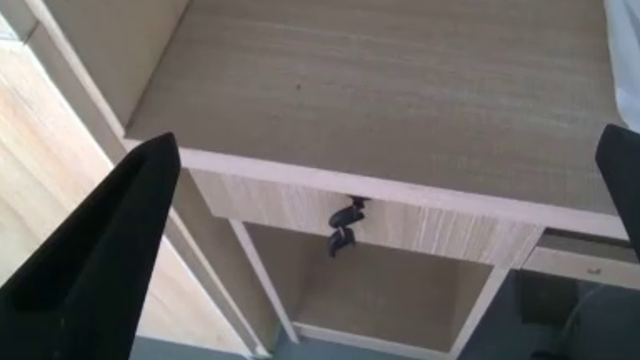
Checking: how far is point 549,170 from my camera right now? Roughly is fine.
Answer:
Point 549,170 sits about 0.37 m away.
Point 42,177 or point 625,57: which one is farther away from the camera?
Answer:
Point 42,177 is the more distant one.
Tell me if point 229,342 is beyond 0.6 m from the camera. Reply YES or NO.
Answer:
YES
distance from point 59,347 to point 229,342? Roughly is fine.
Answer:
0.84 m or so.
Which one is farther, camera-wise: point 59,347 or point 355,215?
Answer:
That's point 355,215.
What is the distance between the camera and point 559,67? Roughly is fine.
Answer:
I'd estimate 0.42 m.
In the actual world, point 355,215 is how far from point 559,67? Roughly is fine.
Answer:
roughly 0.20 m
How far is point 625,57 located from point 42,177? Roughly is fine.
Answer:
Best guess: 0.47 m.
